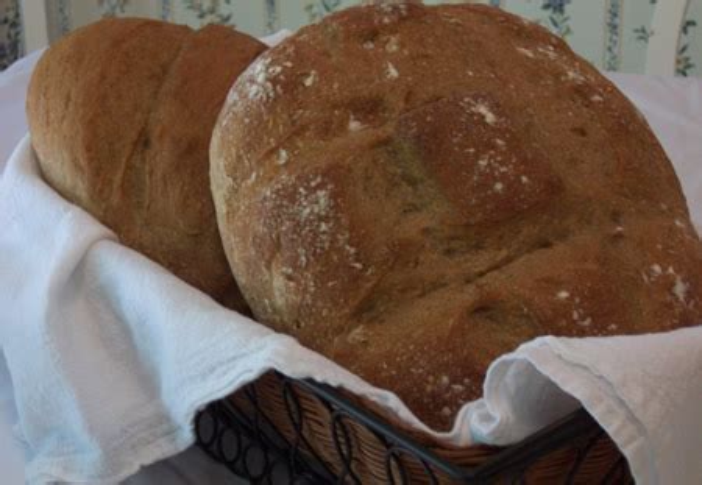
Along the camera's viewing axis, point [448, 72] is 81 centimeters out.
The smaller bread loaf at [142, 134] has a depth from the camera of 91 centimeters.
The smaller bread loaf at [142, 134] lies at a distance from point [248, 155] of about 13 centimeters.
